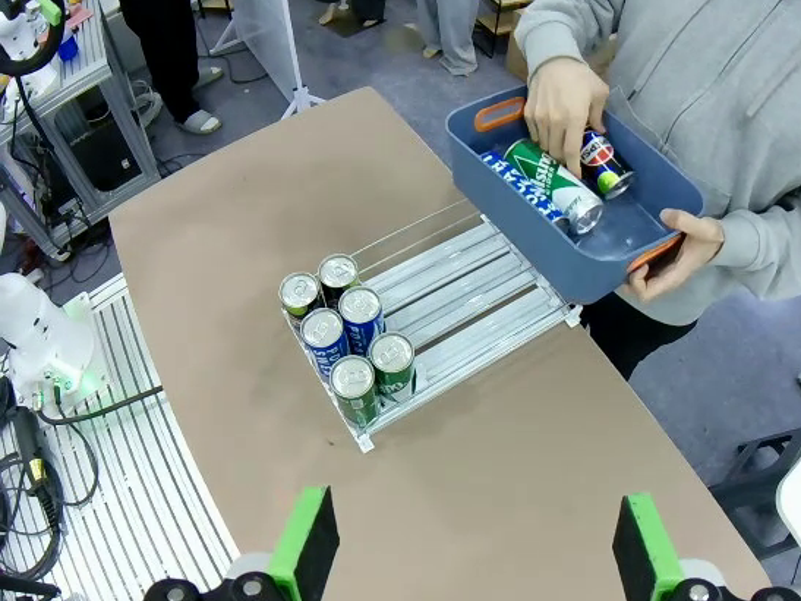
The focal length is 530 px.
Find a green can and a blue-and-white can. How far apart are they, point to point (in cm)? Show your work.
Green can: at (391, 356), depth ~ 60.3 cm
Blue-and-white can: at (359, 305), depth ~ 62.6 cm
Gap in the image plane ~ 7.5 cm
Depth gap = 62.6 - 60.3 = 2.3 cm
Total distance = sqrt(gap in the image plane**2 + depth gap**2) = sqrt(7.5**2 + 2.3**2) = 7.8 cm
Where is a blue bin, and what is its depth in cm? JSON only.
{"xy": [583, 270], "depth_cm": 54.3}
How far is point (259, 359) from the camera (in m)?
0.74
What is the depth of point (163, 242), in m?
0.81
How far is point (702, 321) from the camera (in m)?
1.89
